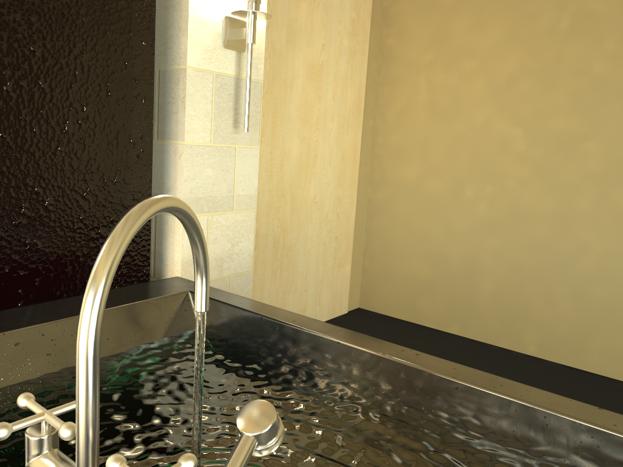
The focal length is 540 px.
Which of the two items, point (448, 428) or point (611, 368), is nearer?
point (448, 428)

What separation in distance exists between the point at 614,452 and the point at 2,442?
4.02 ft

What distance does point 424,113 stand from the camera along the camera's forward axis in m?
3.81

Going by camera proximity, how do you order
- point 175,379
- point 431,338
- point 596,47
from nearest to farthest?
point 175,379
point 596,47
point 431,338

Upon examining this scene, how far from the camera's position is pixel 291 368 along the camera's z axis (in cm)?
154

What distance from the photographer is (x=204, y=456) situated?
1.08m

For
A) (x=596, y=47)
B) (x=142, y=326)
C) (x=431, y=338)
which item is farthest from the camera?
(x=431, y=338)

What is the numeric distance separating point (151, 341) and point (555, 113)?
109 inches

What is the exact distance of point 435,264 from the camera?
385cm

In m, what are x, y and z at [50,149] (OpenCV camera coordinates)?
(-0.89, -0.26, 1.83)

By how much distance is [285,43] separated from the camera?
3.13 meters

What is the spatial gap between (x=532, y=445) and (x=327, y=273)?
8.86ft

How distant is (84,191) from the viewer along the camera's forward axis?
6.40 feet

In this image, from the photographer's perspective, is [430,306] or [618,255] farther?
[430,306]

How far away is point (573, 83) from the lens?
10.6ft

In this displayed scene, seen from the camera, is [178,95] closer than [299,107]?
Yes

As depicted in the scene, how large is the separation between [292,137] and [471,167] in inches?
49.0

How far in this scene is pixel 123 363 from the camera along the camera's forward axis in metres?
1.48

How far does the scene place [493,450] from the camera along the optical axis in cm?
118

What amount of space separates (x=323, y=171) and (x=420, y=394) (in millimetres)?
2434

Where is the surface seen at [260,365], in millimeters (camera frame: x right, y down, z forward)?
(-146, 399, 1530)

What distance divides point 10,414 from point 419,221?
310 cm

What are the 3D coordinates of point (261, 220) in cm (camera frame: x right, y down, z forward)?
(-29, -3, 320)
